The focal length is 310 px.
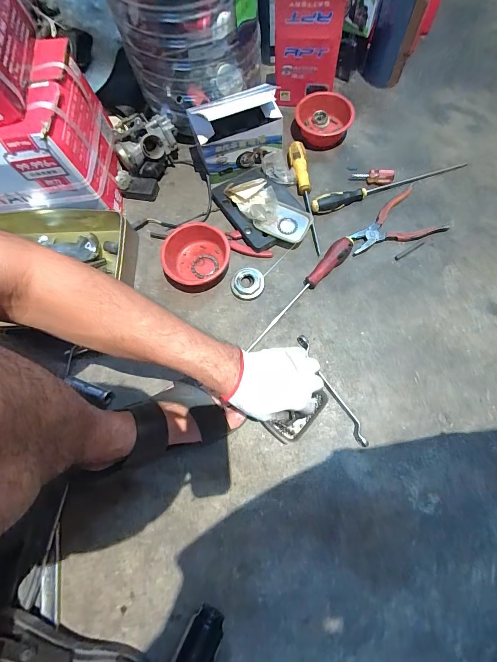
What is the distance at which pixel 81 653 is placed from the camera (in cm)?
44.4

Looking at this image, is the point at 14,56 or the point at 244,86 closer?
the point at 14,56

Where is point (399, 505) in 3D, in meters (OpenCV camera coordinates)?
(0.226, 0.257, 0.466)

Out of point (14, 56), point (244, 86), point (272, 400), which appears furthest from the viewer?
point (244, 86)

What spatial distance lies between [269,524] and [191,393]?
0.22 metres

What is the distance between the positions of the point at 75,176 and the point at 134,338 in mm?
345

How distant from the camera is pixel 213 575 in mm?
471

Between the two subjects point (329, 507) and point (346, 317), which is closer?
point (329, 507)

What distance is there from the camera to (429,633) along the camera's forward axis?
0.43 metres

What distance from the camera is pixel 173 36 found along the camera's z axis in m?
0.47

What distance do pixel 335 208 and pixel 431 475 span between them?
48.7cm

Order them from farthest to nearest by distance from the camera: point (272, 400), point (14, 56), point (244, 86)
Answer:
point (244, 86) > point (14, 56) > point (272, 400)

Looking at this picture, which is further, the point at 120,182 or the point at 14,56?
the point at 120,182

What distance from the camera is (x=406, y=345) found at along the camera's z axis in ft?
1.71

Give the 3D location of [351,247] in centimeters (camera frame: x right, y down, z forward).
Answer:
(19.1, -15.4, 55.0)

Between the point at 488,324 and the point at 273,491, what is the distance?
0.46 metres

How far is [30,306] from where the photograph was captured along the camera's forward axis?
0.29 meters

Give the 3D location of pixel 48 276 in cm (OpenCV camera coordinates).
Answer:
(-17.5, -5.0, 28.9)

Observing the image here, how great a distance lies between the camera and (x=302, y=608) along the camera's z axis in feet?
1.47

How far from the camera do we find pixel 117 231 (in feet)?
2.05

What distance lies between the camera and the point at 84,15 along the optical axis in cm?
60.5

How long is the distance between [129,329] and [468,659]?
0.61 metres

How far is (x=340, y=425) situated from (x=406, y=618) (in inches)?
10.10
